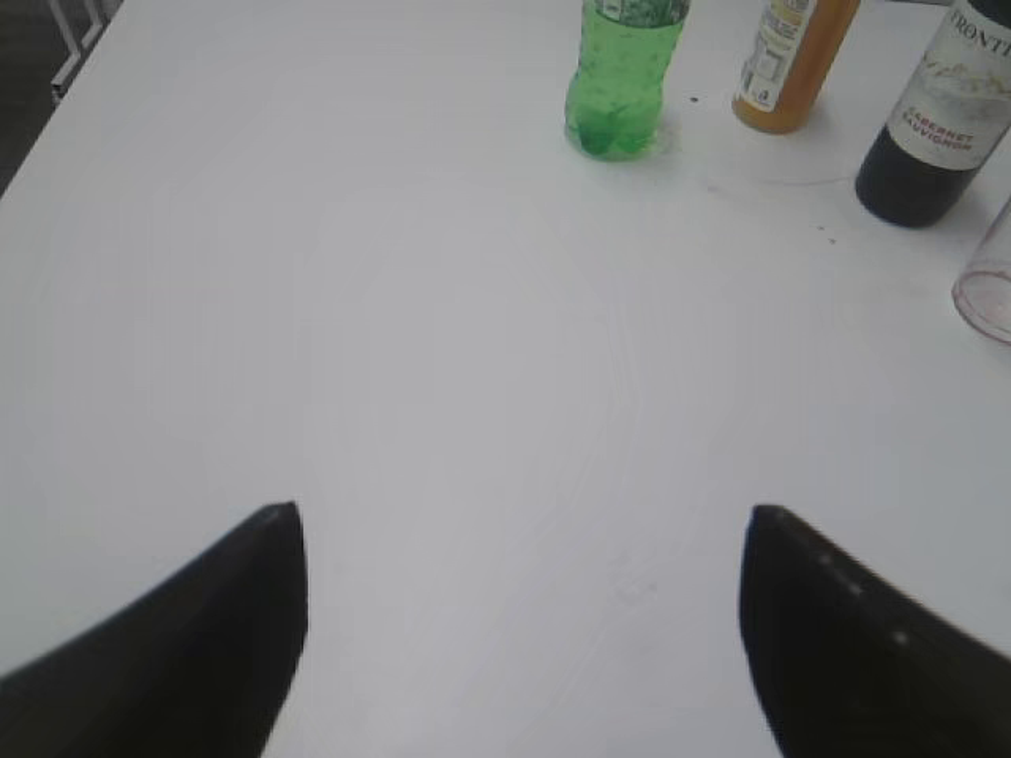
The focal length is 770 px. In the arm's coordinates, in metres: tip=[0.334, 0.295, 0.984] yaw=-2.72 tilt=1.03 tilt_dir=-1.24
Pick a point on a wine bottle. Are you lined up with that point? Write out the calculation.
Wine bottle: pixel (950, 119)
Going straight down, the gripper lands: below the picture
Error right in the picture ≈ 0.228 m
Error up in the picture ≈ 0.286 m
Picture right, in the arm's axes = (cos(yaw), sin(yaw)) = (cos(-2.72), sin(-2.72)) = (-0.912, -0.409)
Picture up, in the arm's axes = (-sin(yaw), cos(yaw)) = (0.409, -0.912)
Move = error right × picture right + error up × picture up = 0.228 × (-0.912, -0.409) + 0.286 × (0.409, -0.912) = (-0.091, -0.354) m
Goal = tip + move = (0.334, 0.295) + (-0.091, -0.354) = (0.243, -0.059) m
Distance to move = √((-0.091)² + (-0.354)²) = 0.366 m
Lined up (within 0.02 m)? 0.366 ≥ 0.02, so no
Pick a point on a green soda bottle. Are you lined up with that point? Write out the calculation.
Green soda bottle: pixel (629, 35)
Going straight down, the gripper lands: below the picture
Error right in the picture ≈ 0.071 m
Error up in the picture ≈ 0.337 m
Picture right, in the arm's axes = (cos(yaw), sin(yaw)) = (cos(-2.72), sin(-2.72)) = (-0.912, -0.409)
Picture up, in the arm's axes = (-sin(yaw), cos(yaw)) = (0.409, -0.912)
Move = error right × picture right + error up × picture up = 0.071 × (-0.912, -0.409) + 0.337 × (0.409, -0.912) = (0.073, -0.336) m
Goal = tip + move = (0.334, 0.295) + (0.073, -0.336) = (0.407, -0.041) m
Distance to move = √(0.073² + (-0.336)²) = 0.344 m
Lined up (within 0.02 m)? 0.344 ≥ 0.02, so no
